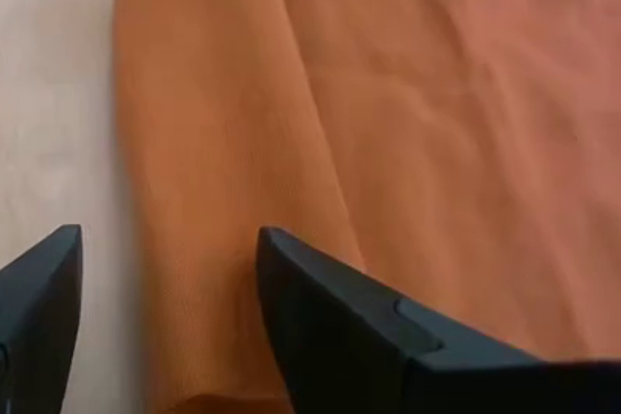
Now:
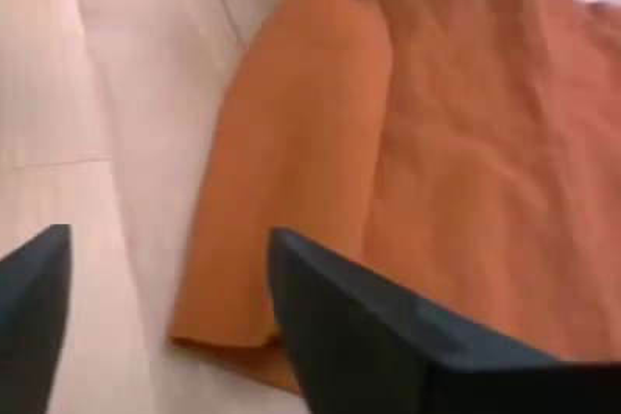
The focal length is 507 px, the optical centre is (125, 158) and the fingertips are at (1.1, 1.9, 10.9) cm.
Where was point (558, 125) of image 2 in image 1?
[481, 55]
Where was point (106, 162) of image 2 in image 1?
out of view
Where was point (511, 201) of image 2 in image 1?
[436, 150]
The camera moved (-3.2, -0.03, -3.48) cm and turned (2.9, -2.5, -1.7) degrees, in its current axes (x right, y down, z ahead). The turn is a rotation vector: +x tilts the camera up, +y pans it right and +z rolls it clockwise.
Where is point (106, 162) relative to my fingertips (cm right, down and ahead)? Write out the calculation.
Same point in image 1: out of view, so can't triangulate
Depth by eye ~ 18.0 cm
Right of the camera = (x - centre x) * depth / focal length = (106 - 125) * 18.0 / 507 = -0.7 cm
Down from the camera = (y - centre y) * depth / focal length = (162 - 158) * 18.0 / 507 = 0.1 cm
From the fingertips = (right, down, depth) - fingertips = (-0.7, 0.1, 18.0) - (1.1, 1.9, 10.9) = (-1.8, -1.8, 7.1) cm
Between the fingers? no
